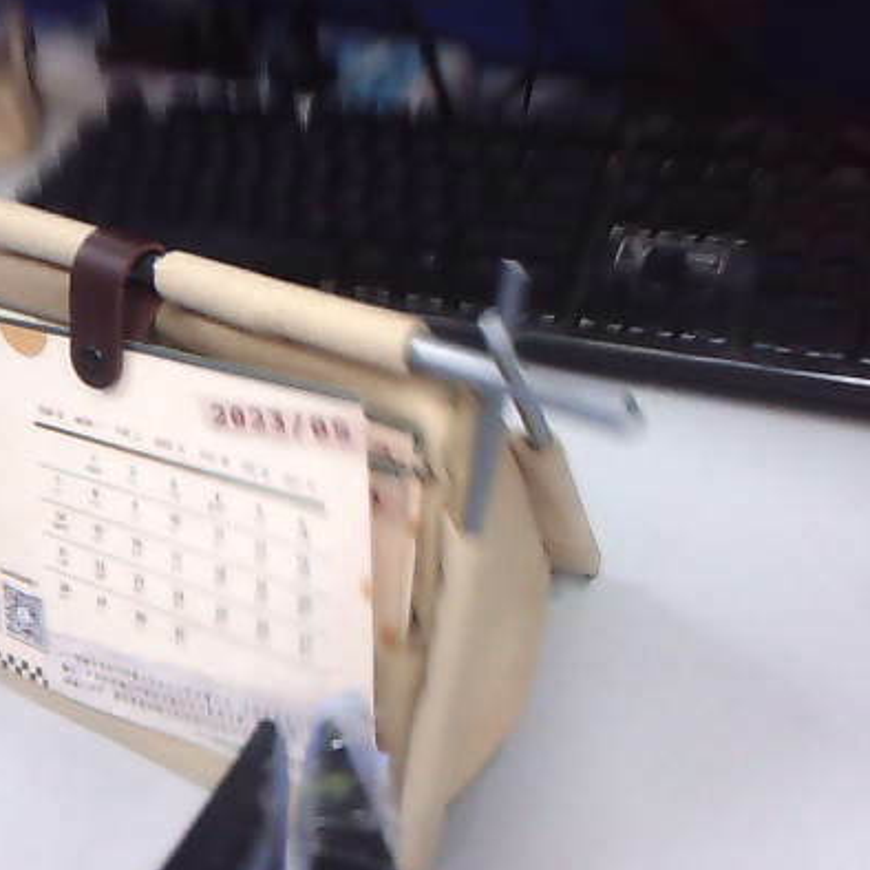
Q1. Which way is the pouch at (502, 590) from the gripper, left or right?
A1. right

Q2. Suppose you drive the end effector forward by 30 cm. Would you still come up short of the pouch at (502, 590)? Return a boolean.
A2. False

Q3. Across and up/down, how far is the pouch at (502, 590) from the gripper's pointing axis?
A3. Right by 3.3 cm, down by 9.3 cm

